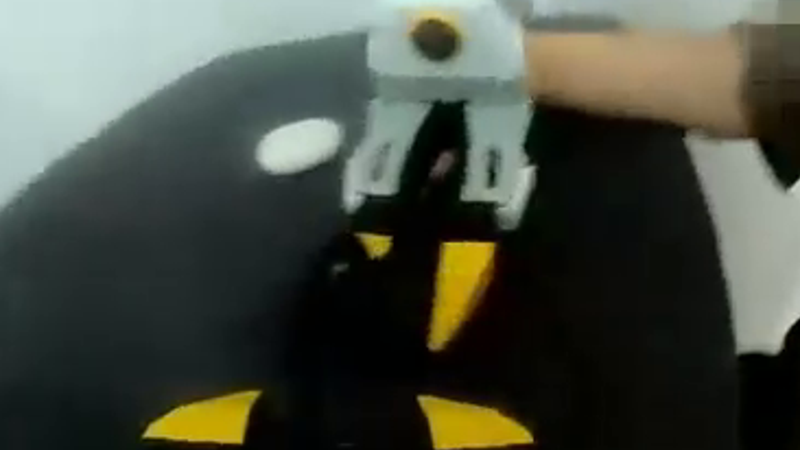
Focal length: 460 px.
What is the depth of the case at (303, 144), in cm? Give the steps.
Physical size ≈ 7.0 cm
Edges: (256, 160), (345, 131)
Size in pixels = √((345 - 256)² + (160 - 131)²) = 94 px
Depth = focal length × physical size / size in pixels = 460 × 7.0 / 94 = 34.3 cm
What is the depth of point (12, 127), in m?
0.505
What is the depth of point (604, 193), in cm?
23.5
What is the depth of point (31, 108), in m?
0.529
